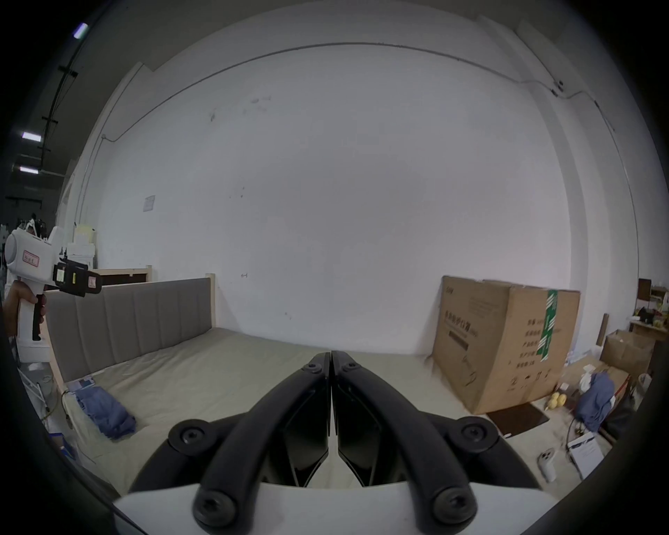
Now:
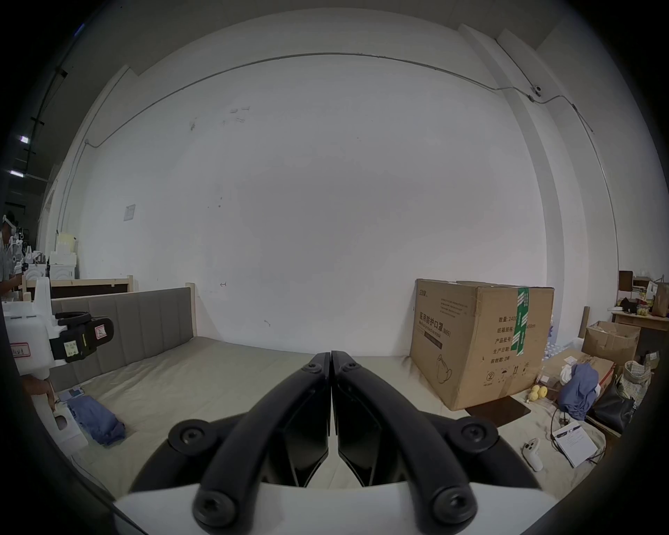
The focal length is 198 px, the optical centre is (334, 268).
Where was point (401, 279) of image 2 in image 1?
[427, 275]
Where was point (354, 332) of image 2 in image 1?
[377, 328]
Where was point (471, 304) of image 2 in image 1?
[502, 305]
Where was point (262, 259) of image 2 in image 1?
[285, 251]
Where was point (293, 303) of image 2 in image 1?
[316, 296]
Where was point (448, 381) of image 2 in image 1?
[472, 384]
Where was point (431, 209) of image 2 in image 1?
[459, 204]
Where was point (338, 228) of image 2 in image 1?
[364, 220]
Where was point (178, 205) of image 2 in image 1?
[198, 195]
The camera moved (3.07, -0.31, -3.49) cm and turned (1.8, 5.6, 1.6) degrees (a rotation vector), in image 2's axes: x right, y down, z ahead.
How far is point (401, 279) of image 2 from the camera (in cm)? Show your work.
In image 1: (427, 275)
Lens distortion: too large to triangulate
Depth by eye ~ 116.5 cm
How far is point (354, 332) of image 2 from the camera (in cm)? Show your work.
In image 1: (377, 328)
Lens distortion: small
With the camera's turn undone = (377, 328) rotated by (-1.8, -5.6, -1.6) degrees = (359, 333)
Parallax in x = 359 - 354 = 5 px, too small to triangulate
Depth by eye ~ 117.0 cm
